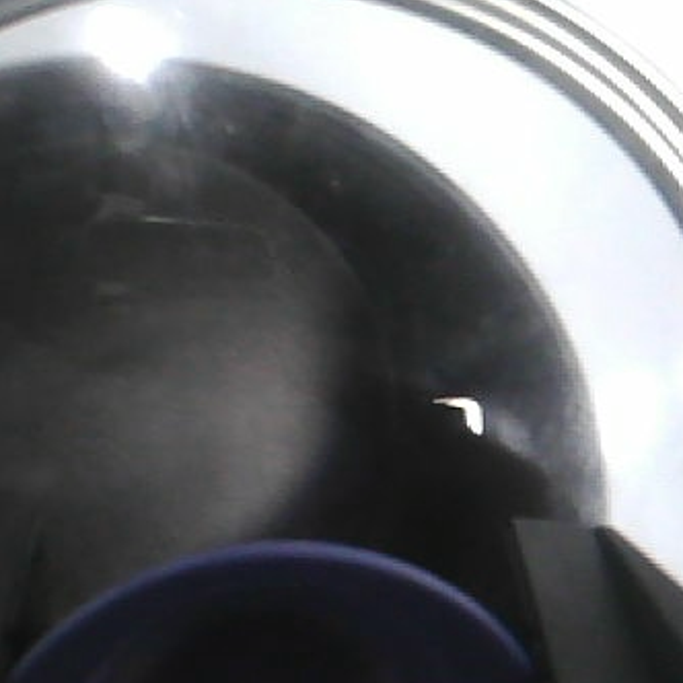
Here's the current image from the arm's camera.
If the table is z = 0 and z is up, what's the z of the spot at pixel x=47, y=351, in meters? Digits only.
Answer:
0.018
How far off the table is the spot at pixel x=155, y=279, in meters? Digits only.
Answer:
0.017
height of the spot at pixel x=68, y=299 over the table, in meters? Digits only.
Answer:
0.017
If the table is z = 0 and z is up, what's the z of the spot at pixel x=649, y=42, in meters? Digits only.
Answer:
0.000
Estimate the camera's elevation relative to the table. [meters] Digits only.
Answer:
0.251
